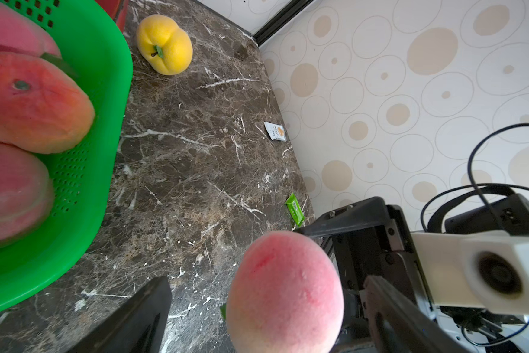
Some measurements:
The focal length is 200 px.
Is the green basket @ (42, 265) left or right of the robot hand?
left
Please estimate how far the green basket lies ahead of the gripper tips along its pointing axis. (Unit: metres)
0.032
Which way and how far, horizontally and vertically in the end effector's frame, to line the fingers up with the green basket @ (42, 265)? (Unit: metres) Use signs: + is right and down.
[-0.150, 0.026]
